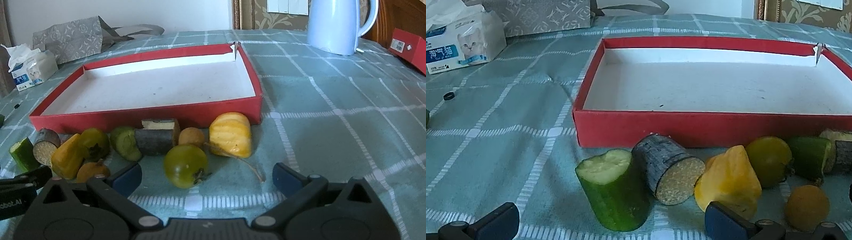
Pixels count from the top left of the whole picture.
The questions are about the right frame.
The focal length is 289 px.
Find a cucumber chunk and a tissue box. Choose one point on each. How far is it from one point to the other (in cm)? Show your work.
Cucumber chunk: at (616, 192), depth ~ 14.7 cm
Tissue box: at (461, 46), depth ~ 40.5 cm
Difference in the image plane ~ 30.5 cm
Depth difference = 40.5 - 14.7 = 25.8 cm
Distance = sqrt(difference in the image plane**2 + depth difference**2) = sqrt(30.5**2 + 25.8**2) = 39.9 cm
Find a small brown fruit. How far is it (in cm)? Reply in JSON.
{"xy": [806, 207], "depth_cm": 13.5}
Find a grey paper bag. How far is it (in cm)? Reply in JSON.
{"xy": [527, 1], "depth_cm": 49.6}
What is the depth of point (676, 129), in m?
0.206
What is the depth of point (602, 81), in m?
0.314
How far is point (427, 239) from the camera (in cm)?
8.2
